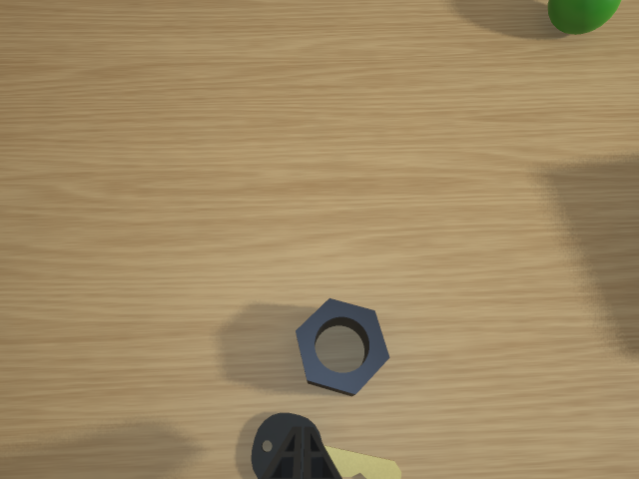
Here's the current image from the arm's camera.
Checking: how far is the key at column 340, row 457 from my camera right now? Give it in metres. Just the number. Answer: 0.154
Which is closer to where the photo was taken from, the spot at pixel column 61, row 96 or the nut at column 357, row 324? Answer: nut at column 357, row 324
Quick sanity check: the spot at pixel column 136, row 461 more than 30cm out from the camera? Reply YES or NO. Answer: NO.
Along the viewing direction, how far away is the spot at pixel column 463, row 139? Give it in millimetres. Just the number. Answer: 216
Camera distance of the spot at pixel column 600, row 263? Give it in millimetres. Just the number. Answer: 189
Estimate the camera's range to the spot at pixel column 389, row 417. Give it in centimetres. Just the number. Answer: 16.2
